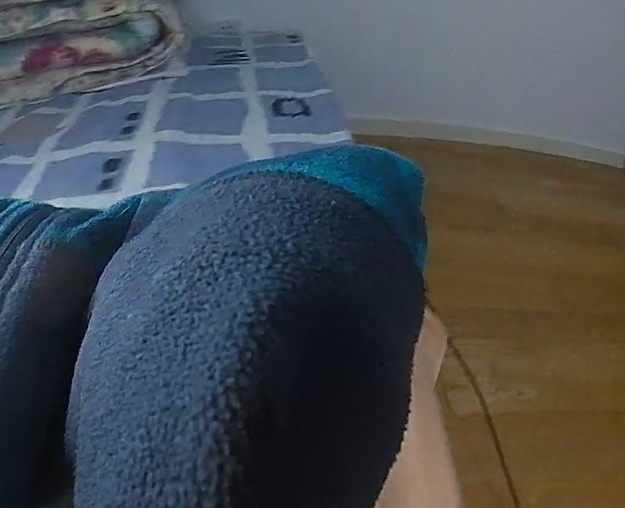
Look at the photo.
### Of the spot at pixel [465, 163] and the spot at pixel [463, 394], which one is farther from the camera?
My answer is the spot at pixel [465, 163].

### Quick sanity check: the spot at pixel [343, 58] more than 0.8m out from the camera? (yes/no)
Yes

### I'm trying to figure out if the spot at pixel [2, 259] or the spot at pixel [415, 69] is closer to the camera. Which?
Going with the spot at pixel [2, 259].

### distance camera the spot at pixel [515, 181]
(in m)
It's about 1.37m away.

